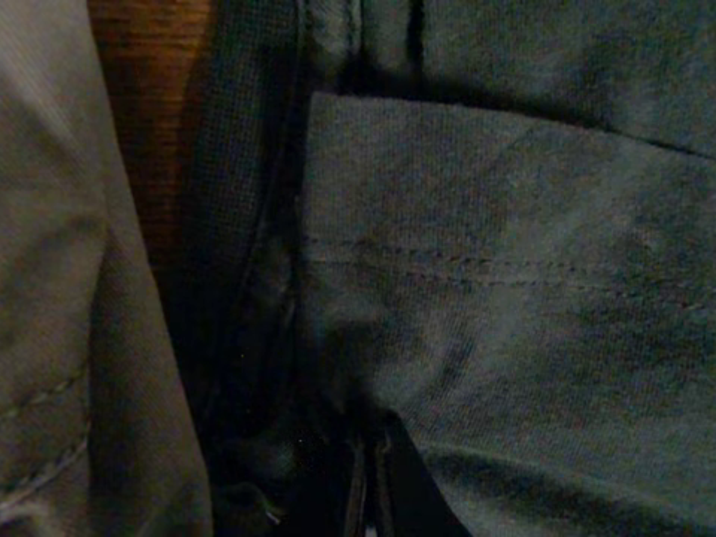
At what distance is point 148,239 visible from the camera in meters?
0.09

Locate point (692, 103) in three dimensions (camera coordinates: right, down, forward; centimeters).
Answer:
(6.1, -3.0, 8.6)

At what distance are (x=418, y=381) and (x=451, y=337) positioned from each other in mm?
11

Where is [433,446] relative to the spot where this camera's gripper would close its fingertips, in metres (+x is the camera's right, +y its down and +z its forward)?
(0.013, 0.003, 0.005)

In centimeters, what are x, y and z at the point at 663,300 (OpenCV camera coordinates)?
(6.1, 0.6, 9.4)

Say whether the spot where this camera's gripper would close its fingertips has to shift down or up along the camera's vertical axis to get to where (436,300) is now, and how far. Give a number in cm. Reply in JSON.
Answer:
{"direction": "up", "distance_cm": 2.8}

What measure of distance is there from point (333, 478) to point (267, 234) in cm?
4.3

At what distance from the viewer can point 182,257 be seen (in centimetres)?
9.0

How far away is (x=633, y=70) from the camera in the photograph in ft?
0.28

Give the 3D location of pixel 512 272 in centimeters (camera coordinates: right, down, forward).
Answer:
(2.9, 0.1, 9.1)

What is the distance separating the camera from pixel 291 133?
0.09 metres

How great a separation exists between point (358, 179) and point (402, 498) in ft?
0.17

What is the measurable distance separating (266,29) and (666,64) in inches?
2.78

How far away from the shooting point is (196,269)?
0.09 meters

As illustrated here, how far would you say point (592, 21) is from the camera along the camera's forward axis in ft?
0.27

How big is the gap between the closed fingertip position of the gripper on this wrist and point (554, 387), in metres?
0.04

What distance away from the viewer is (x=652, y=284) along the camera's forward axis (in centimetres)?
9.4

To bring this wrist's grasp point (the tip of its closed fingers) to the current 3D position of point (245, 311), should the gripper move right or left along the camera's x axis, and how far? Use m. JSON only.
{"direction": "left", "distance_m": 0.024}

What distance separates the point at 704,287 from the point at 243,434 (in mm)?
97

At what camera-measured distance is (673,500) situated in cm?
10.9

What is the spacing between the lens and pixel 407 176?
8.6 centimetres

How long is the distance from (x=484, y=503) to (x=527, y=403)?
1.05 inches
